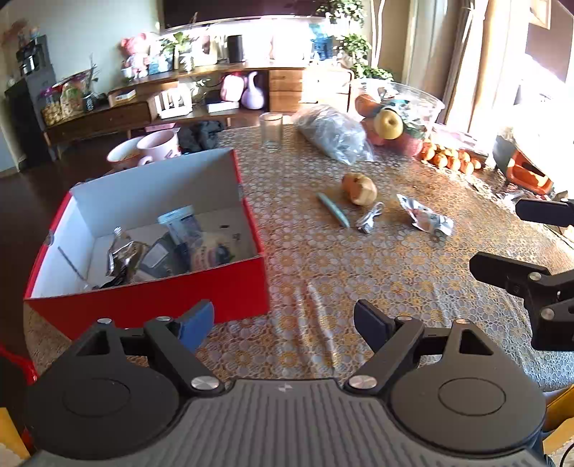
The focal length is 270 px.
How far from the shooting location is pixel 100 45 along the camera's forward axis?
4.339ft

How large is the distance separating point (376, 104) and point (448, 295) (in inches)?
17.99

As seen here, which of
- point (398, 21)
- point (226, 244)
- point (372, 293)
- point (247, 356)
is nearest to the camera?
point (247, 356)

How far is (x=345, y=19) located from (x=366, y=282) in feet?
5.773

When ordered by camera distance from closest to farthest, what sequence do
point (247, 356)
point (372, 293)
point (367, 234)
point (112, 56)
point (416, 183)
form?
point (247, 356)
point (372, 293)
point (367, 234)
point (416, 183)
point (112, 56)

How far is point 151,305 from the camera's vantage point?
23.3cm

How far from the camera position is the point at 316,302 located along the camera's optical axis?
12.52 inches

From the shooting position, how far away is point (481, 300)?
30.5 centimetres

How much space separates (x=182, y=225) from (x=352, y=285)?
22.9 centimetres

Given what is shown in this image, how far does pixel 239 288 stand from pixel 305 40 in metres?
1.915

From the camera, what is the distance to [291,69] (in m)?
1.404

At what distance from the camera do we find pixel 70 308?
204mm

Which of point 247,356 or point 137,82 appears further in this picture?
point 137,82

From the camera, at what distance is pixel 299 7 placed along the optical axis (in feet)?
4.211

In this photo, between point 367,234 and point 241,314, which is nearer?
point 241,314

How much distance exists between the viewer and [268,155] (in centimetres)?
56.7

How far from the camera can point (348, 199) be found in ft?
1.498

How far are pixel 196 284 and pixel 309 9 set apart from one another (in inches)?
74.76

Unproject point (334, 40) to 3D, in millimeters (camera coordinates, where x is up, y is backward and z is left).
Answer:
(1368, -1467, -347)

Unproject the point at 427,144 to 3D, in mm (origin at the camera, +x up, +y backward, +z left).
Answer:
(237, -578, -361)

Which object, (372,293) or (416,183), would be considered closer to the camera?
(372,293)

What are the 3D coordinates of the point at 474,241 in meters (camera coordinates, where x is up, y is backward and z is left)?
(-0.005, -0.387, -0.335)

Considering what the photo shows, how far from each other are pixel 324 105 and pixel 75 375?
68.4cm
